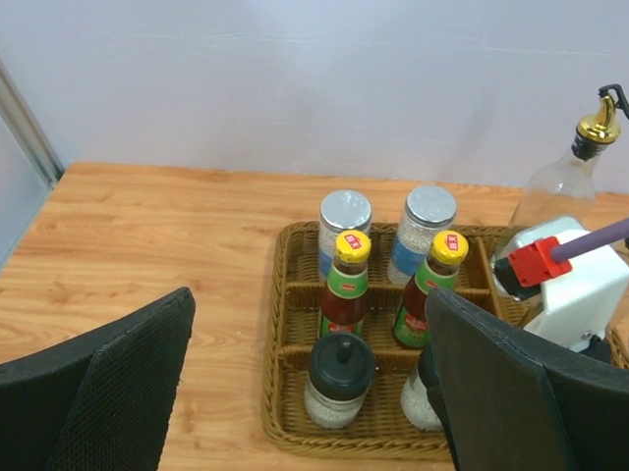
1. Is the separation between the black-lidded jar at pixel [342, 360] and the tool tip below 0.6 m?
yes
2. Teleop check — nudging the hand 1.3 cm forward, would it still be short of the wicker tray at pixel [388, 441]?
yes
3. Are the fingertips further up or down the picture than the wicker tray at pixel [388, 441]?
The fingertips are further up in the picture.
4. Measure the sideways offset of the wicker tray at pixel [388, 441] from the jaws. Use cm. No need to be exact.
Something like 8 cm right.
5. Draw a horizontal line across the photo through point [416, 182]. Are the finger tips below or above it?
The finger tips appear below point [416, 182] in the photo.
